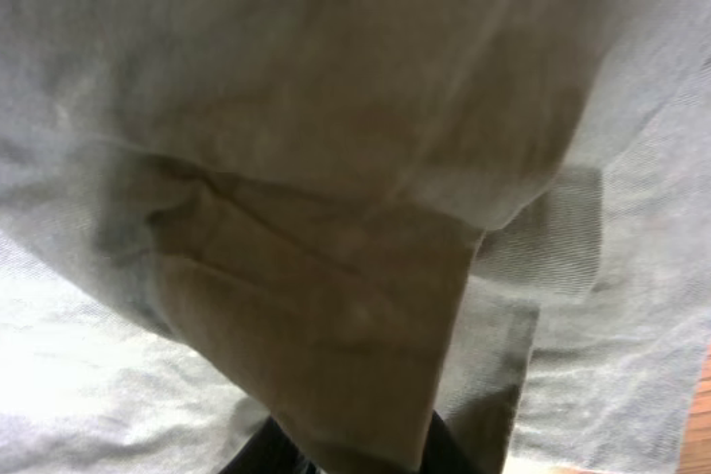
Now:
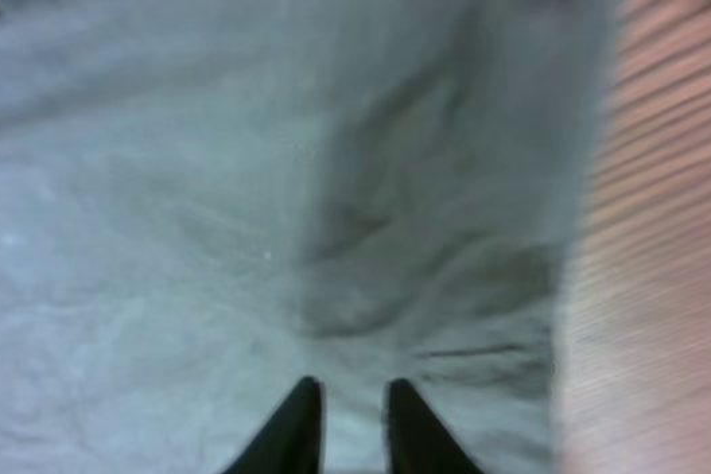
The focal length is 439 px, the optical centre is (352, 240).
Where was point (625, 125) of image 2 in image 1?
out of view
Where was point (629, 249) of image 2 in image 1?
out of view
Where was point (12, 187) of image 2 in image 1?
out of view
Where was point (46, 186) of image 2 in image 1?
out of view
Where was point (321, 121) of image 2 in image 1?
out of view
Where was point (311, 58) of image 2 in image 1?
out of view
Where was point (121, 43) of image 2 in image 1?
out of view
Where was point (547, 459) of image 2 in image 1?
out of view
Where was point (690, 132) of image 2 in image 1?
out of view
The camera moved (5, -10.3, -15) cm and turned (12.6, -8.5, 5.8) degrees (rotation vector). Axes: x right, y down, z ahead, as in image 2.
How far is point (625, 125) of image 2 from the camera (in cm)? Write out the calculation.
In image 1: out of view, so can't triangulate
Estimated depth ≈ 15.6 cm
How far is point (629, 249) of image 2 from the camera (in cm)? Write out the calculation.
In image 1: out of view, so can't triangulate
Estimated depth ≈ 17.5 cm
